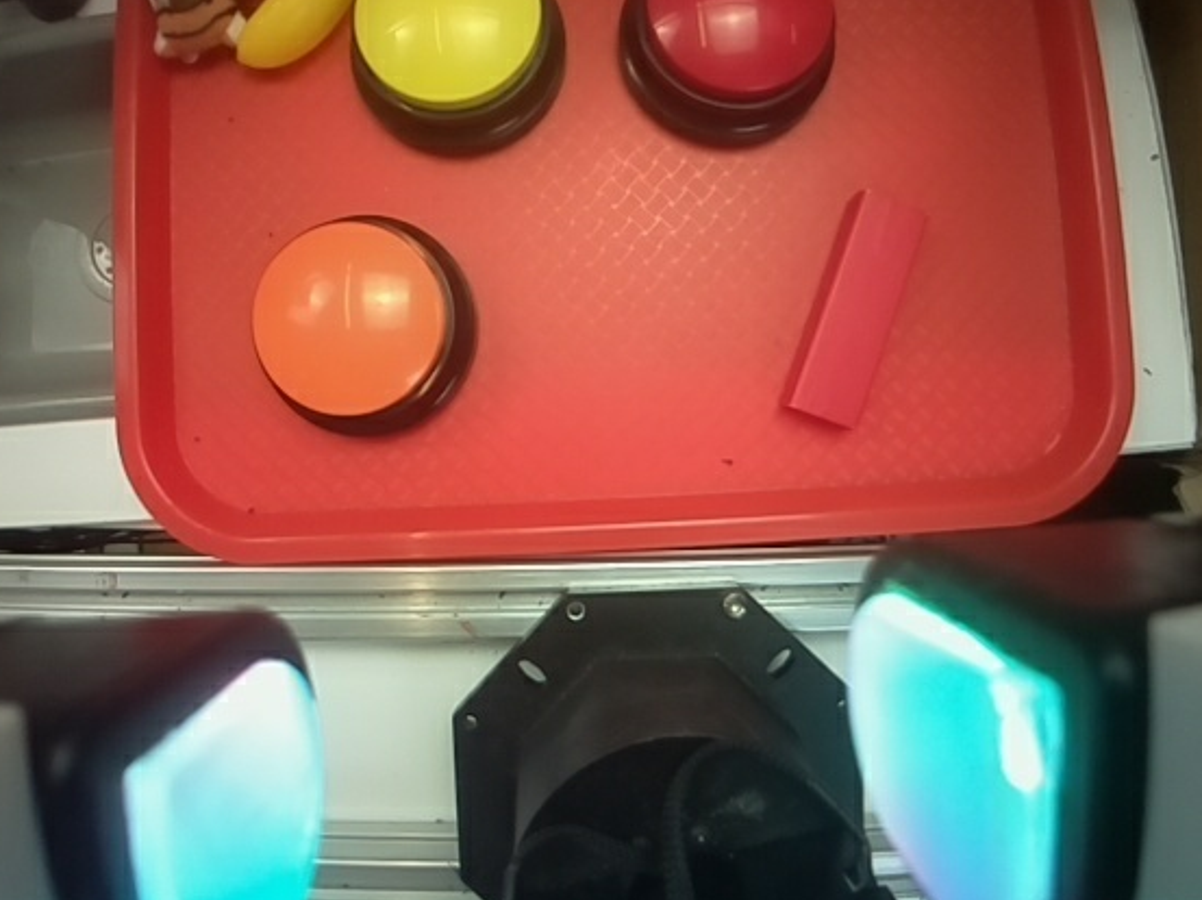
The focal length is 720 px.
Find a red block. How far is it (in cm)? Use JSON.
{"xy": [857, 307], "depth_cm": 28.7}
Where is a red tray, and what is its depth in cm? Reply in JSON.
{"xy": [605, 477], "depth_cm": 29.6}
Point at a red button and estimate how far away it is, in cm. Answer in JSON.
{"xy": [731, 20], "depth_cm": 26.4}
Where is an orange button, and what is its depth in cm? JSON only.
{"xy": [359, 318], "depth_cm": 26.6}
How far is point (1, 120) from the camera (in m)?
0.309
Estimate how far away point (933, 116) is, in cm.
29.9
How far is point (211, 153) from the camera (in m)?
0.302
